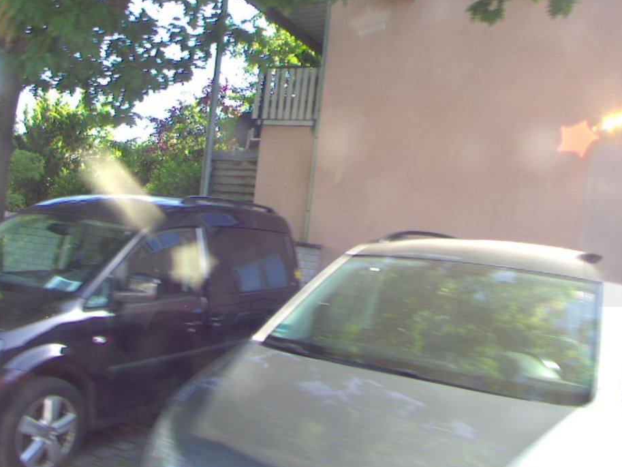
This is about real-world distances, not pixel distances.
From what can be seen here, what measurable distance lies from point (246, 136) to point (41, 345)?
10347 mm

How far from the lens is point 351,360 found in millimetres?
3068

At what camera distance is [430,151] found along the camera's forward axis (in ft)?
38.5

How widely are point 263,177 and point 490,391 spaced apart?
11056 millimetres

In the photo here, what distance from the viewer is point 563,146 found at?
1082cm

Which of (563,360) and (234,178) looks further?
(234,178)

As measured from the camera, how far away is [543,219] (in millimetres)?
10862

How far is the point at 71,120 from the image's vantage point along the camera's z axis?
29.1 m

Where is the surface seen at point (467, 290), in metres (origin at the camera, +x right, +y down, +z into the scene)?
(0.76, 0.27, 3.35)

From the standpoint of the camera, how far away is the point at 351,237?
12289mm

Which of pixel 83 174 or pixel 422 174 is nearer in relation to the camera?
pixel 422 174

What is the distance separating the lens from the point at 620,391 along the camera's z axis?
9.14ft

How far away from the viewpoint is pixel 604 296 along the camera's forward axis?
3195 millimetres

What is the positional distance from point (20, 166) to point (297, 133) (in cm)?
683

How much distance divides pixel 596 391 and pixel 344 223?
973 cm

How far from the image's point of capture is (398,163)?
11962 mm

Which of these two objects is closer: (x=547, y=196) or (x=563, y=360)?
(x=563, y=360)

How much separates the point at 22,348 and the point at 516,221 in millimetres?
8837

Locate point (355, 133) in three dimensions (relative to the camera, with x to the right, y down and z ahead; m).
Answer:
(0.79, -1.73, 12.36)

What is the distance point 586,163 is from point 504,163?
1208 mm

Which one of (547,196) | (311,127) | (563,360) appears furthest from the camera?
(311,127)

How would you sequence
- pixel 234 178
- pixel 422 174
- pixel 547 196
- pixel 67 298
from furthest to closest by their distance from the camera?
pixel 234 178 → pixel 422 174 → pixel 547 196 → pixel 67 298

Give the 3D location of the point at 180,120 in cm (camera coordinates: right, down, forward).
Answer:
(-465, -386, 2391)
